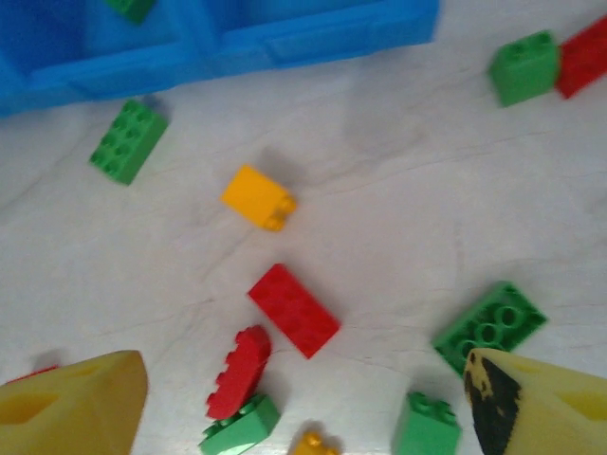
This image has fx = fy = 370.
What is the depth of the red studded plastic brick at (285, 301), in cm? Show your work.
True size ~ 6.2 cm
Opposite edges: (262, 277), (325, 342)
Size in the image = sqrt((325 - 262)**2 + (342 - 277)**2) = 91 px
Depth = focal length * true size / size in the image = 370 * 6.2 / 91 = 25.2 cm
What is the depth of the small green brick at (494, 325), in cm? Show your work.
True size ~ 6.2 cm
Opposite edges: (451, 364), (526, 298)
Size in the image = sqrt((526 - 451)**2 + (364 - 298)**2) = 100 px
Depth = focal length * true size / size in the image = 370 * 6.2 / 100 = 22.9 cm
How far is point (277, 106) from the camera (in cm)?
29.5
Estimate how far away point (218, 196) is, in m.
0.30
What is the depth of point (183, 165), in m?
0.31
